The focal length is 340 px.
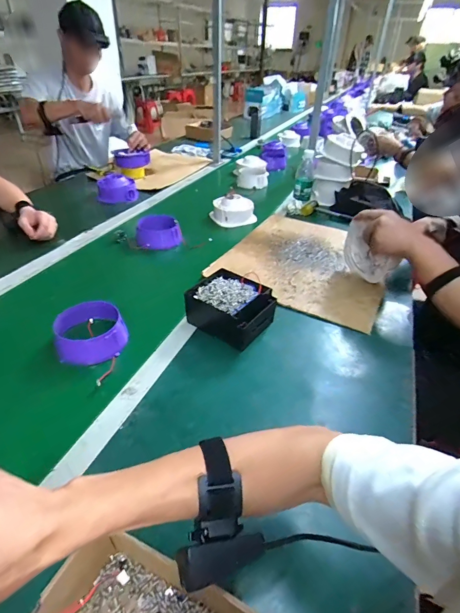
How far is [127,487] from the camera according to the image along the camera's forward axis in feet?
0.871

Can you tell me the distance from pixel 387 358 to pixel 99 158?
168.3cm

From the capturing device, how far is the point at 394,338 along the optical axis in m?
0.671

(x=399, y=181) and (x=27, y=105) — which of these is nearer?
(x=27, y=105)

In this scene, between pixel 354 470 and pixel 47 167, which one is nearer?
pixel 354 470

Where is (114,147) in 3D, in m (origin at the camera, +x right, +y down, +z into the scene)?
(-0.590, -0.811, 1.746)

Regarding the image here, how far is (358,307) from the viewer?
0.758 meters

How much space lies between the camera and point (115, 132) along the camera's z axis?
1709 millimetres

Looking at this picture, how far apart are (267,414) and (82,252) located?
0.659 meters

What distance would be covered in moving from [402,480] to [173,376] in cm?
40.0

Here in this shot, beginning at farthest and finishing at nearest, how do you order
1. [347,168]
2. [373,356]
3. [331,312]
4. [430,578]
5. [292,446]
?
[347,168] > [331,312] > [373,356] > [292,446] > [430,578]

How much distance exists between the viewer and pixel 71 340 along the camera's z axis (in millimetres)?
575

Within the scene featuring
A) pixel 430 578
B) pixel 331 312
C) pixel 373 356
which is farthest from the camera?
pixel 331 312

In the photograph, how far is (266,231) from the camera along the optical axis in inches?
40.56

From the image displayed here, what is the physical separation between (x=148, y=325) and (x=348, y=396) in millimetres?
681

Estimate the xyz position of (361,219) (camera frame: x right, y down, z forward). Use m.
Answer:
(0.297, -0.196, 0.771)

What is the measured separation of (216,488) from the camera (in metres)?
0.274

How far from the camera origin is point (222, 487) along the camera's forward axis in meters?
0.276

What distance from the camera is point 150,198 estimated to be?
1.242 metres

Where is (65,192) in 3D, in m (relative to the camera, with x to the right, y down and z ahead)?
(-0.614, -0.426, 1.277)

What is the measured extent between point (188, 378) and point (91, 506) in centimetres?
33.9

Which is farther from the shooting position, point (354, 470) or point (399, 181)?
point (399, 181)

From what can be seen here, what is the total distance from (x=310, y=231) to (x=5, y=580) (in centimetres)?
99.8
